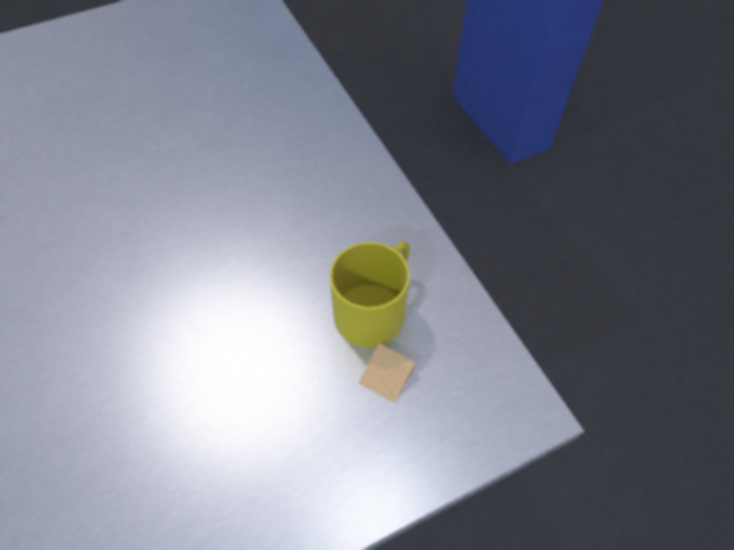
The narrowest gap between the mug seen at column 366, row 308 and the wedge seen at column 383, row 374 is 0.7 centimeters.
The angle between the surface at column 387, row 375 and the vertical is 65°.
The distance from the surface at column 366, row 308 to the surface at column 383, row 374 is 9.6 centimeters.
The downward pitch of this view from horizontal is 57°.
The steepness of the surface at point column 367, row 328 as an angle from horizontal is 90°.
